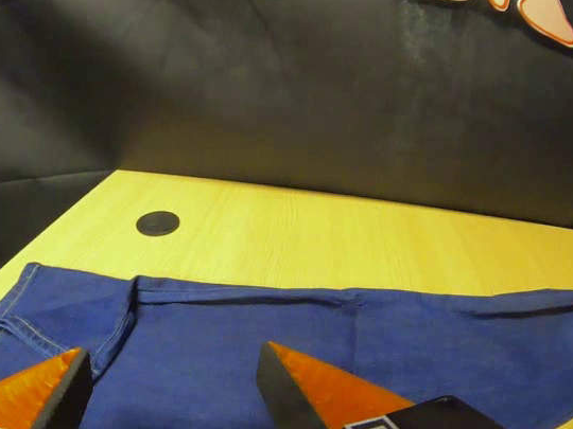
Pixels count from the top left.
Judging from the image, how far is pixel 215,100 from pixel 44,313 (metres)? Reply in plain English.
approx 0.341 meters

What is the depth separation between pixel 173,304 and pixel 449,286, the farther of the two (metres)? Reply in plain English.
Roughly 0.082 meters farther from the camera.

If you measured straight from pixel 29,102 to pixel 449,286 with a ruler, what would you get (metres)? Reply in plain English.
I'd say 0.649 meters.

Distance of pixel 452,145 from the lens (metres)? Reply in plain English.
Roughly 0.419 meters.

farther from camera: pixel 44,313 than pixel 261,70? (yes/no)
No.

